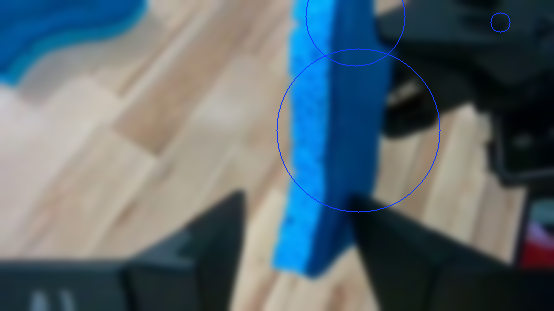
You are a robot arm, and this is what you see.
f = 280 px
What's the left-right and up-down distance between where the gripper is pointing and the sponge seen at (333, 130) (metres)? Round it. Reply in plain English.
0.01 metres to the right and 0.03 metres up in the gripper's frame.
